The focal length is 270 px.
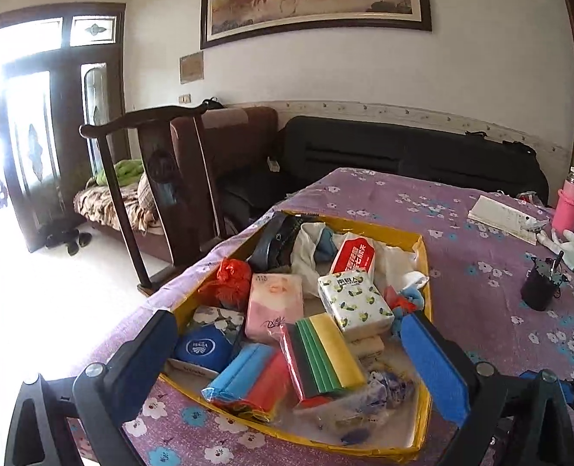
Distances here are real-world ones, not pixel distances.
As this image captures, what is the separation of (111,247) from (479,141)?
285.2 cm

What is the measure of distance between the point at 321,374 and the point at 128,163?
2.480 metres

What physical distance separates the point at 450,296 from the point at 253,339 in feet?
0.840

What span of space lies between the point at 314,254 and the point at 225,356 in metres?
0.185

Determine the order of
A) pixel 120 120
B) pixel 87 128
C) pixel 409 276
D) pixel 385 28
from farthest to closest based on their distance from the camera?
pixel 385 28, pixel 120 120, pixel 87 128, pixel 409 276

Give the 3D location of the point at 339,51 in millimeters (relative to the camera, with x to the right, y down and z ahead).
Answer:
(368, -1285, 1532)

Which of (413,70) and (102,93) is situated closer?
(413,70)

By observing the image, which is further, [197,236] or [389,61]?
[389,61]

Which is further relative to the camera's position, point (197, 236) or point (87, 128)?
point (197, 236)

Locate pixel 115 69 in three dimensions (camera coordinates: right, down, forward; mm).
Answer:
(-2035, -1943, 2206)

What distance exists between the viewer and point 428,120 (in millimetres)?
1495

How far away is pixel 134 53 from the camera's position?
2.213m

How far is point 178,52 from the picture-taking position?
2018mm

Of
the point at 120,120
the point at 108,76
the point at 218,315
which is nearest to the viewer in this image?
the point at 218,315

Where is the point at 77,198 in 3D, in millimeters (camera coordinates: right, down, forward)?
(-2007, -336, 1941)

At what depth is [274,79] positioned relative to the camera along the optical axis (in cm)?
182.9

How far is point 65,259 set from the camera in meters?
1.712

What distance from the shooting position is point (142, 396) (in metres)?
0.065

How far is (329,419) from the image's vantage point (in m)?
0.160

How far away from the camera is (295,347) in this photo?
7.89 inches

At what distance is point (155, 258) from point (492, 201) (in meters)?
1.925

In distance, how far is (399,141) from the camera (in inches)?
57.79

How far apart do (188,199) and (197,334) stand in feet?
2.295
